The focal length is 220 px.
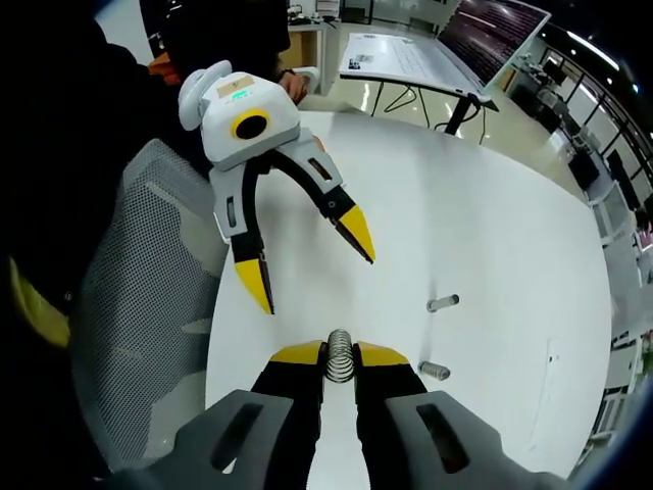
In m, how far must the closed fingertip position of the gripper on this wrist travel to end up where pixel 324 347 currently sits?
0.016

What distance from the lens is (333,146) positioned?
35.4cm

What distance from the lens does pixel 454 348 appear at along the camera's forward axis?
9.18 inches

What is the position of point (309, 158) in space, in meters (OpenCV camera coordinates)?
(-0.021, -0.077, 0.172)

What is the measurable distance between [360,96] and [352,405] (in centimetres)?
230.2

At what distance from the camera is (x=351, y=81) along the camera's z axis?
1882mm

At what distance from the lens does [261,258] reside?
0.168 metres

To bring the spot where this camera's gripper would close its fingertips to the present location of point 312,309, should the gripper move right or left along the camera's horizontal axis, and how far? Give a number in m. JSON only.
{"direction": "left", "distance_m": 0.030}

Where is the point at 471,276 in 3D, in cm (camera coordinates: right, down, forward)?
(20.2, 3.9, 27.2)

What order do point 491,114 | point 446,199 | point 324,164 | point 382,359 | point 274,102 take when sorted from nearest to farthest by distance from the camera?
point 382,359 < point 274,102 < point 324,164 < point 446,199 < point 491,114

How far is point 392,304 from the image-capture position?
0.838 ft

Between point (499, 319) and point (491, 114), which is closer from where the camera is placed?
point (499, 319)

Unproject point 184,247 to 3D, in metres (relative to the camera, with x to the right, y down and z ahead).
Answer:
(-0.190, -0.002, 0.226)

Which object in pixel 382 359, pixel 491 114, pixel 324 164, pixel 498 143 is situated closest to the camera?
pixel 382 359

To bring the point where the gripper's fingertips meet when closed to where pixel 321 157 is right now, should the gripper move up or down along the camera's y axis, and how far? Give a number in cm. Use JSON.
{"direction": "up", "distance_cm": 14.1}

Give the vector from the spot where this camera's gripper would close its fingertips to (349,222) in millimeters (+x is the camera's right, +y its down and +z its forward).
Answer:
(8, -84, 47)

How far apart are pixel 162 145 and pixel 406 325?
0.365 metres

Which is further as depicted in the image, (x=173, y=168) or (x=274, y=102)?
(x=173, y=168)

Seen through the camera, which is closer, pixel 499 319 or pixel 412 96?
pixel 499 319

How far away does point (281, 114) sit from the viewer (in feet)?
0.415

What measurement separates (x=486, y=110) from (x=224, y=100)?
3.416 metres

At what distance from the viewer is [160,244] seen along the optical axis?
19.2 cm

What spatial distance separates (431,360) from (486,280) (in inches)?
5.91

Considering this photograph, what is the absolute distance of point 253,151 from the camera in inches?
5.93

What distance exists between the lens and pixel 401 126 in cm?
39.0

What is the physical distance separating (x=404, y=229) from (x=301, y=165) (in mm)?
182

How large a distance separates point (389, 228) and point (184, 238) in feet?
0.905
